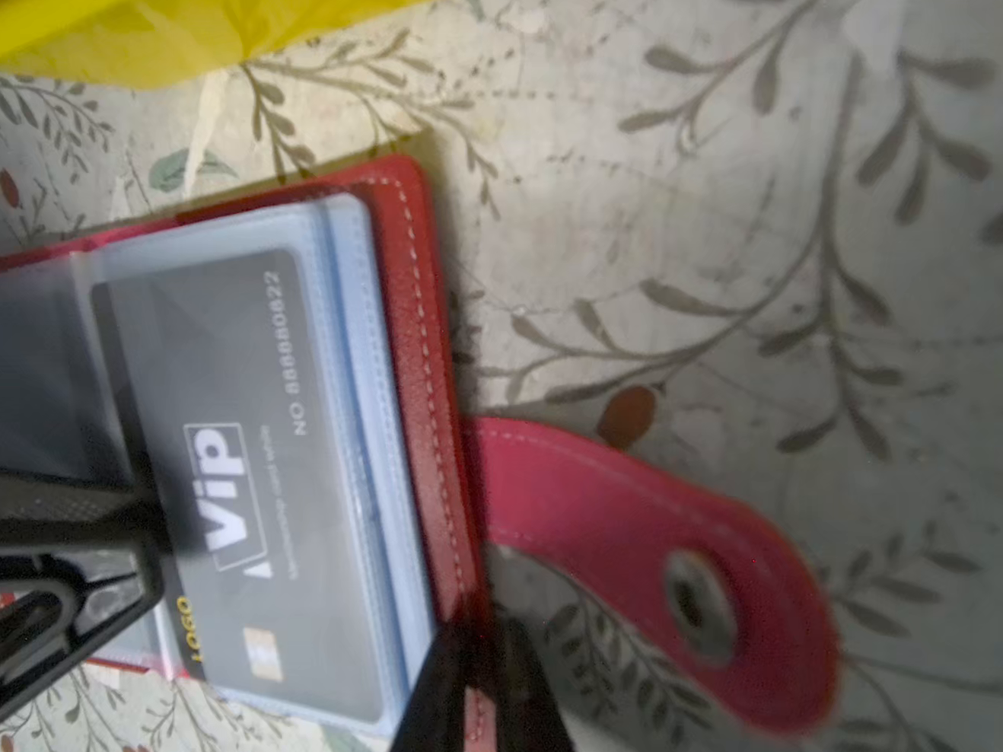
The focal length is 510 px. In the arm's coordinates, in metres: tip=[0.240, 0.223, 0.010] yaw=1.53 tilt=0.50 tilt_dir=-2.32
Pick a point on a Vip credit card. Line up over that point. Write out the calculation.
Vip credit card: at (210, 334)
Spot straight below the gripper: (488, 652)
Error right in the image ≈ -0.045 m
Error up in the image ≈ 0.054 m
Image right, in the arm's axes = (cos(yaw), sin(yaw)) = (cos(1.53), sin(1.53)) = (0.041, 0.999)
Image up, in the arm's axes = (-sin(yaw), cos(yaw)) = (-0.999, 0.041)
Move = error right * image right + error up * image up = -0.045 * (0.041, 0.999) + 0.054 * (-0.999, 0.041) = (-0.056, -0.043) m
Goal = tip + move = (0.240, 0.223) + (-0.056, -0.043) = (0.184, 0.180) m
Distance to move = sqrt((-0.056)^2 + (-0.043)^2) = 0.071 m
Lined up before moving (within 0.02 m)? 0.071 >= 0.02, so no
